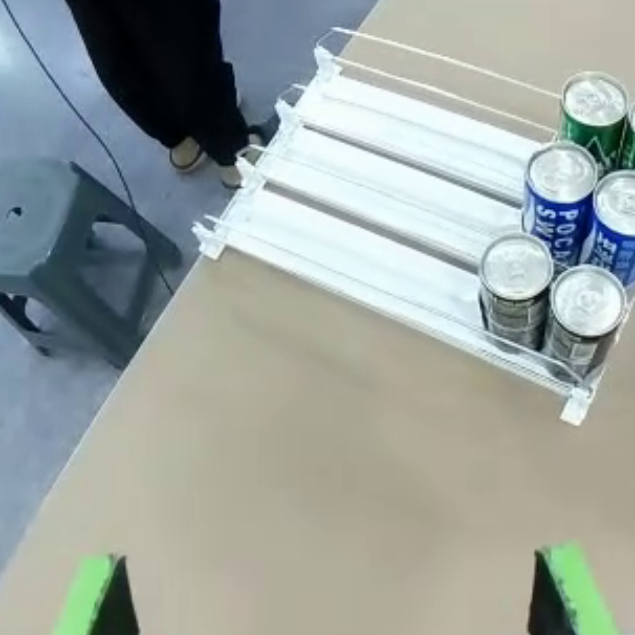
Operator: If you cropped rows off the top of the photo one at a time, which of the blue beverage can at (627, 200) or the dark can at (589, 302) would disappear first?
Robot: the blue beverage can
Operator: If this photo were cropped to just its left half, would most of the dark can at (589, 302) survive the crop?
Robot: no
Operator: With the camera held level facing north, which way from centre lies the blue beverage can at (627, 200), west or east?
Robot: east
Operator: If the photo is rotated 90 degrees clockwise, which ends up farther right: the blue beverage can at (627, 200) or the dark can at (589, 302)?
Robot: the blue beverage can
